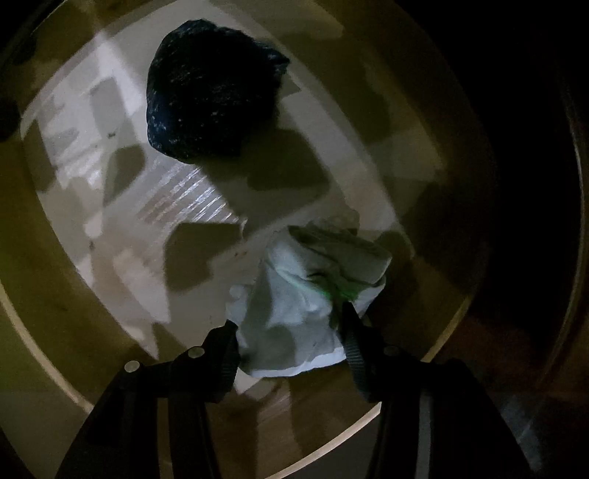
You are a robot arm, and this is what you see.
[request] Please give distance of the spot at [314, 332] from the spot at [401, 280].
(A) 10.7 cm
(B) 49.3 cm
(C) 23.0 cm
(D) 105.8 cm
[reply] A
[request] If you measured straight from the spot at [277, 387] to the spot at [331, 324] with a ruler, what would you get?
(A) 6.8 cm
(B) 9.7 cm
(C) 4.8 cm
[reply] B
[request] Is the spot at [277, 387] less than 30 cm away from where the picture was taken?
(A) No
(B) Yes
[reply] B
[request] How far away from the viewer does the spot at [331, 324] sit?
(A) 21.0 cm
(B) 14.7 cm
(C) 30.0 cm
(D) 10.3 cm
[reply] D
